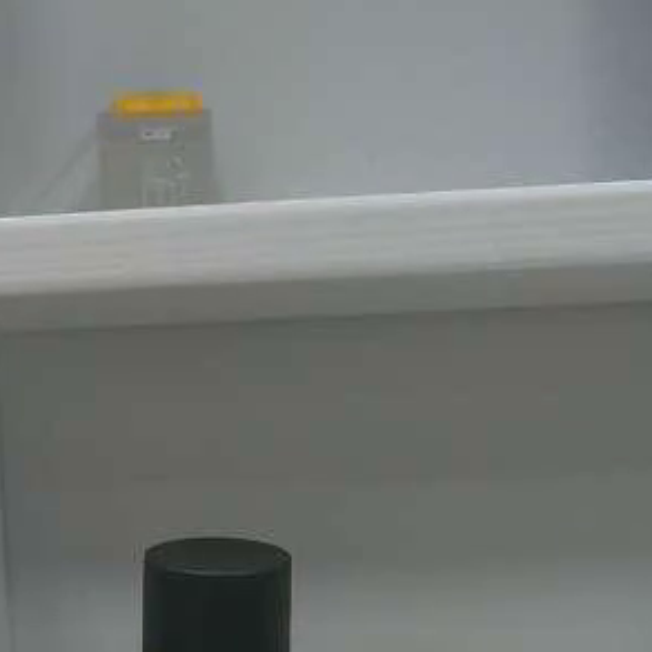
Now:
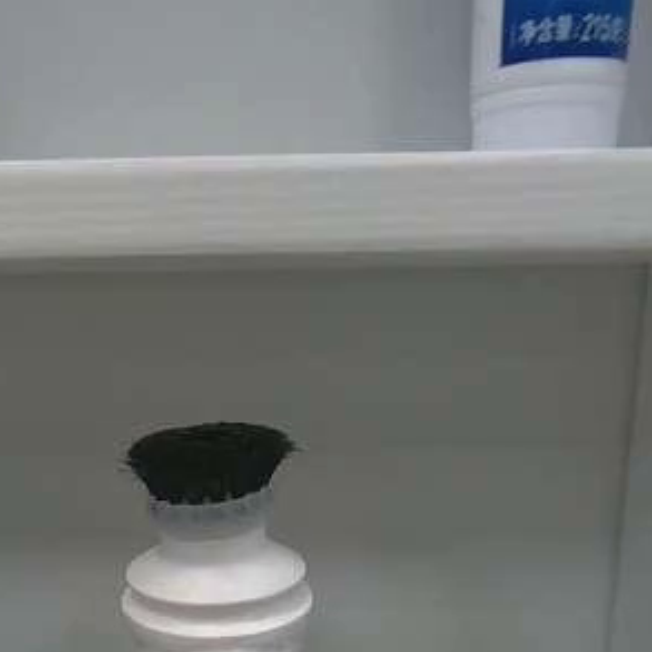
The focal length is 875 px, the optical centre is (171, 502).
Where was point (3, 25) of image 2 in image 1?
[256, 107]
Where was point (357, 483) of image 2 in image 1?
[572, 503]
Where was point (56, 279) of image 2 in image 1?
[294, 324]
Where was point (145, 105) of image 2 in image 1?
[380, 170]
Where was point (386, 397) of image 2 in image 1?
[598, 421]
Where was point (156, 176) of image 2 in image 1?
[485, 205]
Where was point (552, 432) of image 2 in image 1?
out of view
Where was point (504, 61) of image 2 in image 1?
out of view
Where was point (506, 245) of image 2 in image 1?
out of view
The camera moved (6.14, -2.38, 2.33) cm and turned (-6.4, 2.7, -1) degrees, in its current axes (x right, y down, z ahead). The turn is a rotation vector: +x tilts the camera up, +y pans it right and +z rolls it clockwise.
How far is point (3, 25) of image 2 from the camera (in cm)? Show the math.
Match in image 1: (256, 107)
Lens distortion: small
Without the rotation = (256, 107) rotated by (6.4, -2.7, 1) degrees = (226, -14)
Disparity in x = 226 - 3 = 223 px
Pixels from centre = 226 - 171 = 55 px
Depth = (focal length * move right - pixels from centre * move ahead) / disparity = (875 * 6.14 - 55 * 2.33) / 223 = (5372.5 - 128.15) / 223 = 5244.35 / 223 = 23.5 cm
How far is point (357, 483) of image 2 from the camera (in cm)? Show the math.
Match in image 1: (572, 503)
Lens distortion: small
Without the rotation = (572, 503) rotated by (6.4, -2.7, 1) degrees = (526, 412)
Disparity in x = 526 - 357 = 169 px
Pixels from centre = 526 - 171 = 355 px
Depth = (focal length * move right - pixels from centre * move ahead) / disparity = (875 * 6.14 - 355 * 2.33) / 169 = (5372.5 - 827.15) / 169 = 4545.35 / 169 = 26.9 cm
